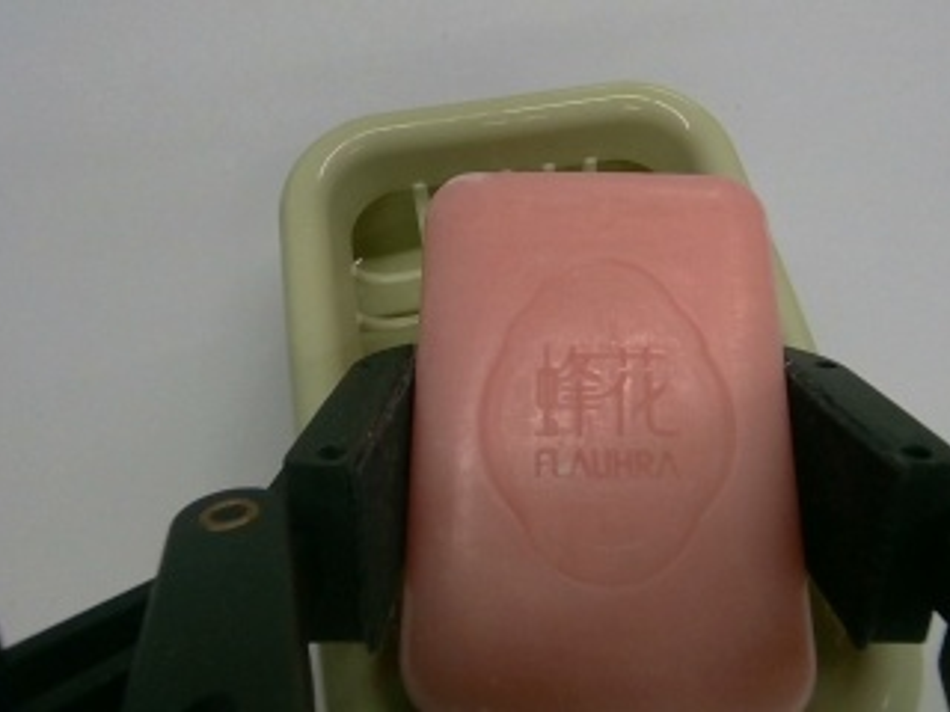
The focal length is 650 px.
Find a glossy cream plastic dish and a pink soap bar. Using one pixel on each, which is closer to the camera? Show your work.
Glossy cream plastic dish: at (375, 167), depth ≈ 12.0 cm
Pink soap bar: at (607, 579), depth ≈ 7.6 cm
Compare the depths: 7.6 < 12.0
Closer to the camera: pink soap bar
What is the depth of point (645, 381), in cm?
8.1
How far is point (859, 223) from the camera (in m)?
0.154
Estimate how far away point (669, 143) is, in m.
0.126
